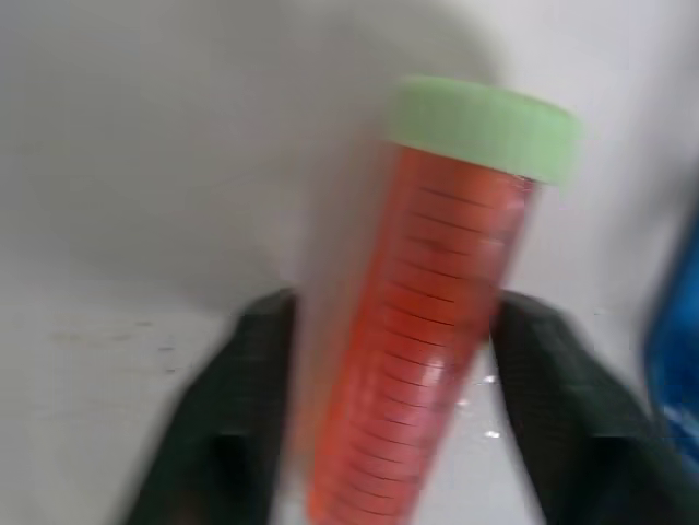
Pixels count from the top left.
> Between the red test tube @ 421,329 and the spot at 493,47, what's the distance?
Just about 6 cm.
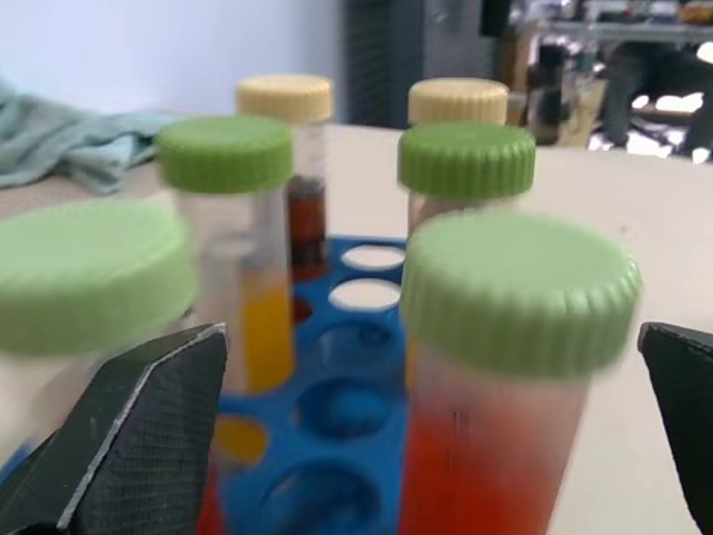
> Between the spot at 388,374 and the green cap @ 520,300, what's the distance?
Just about 11 cm.
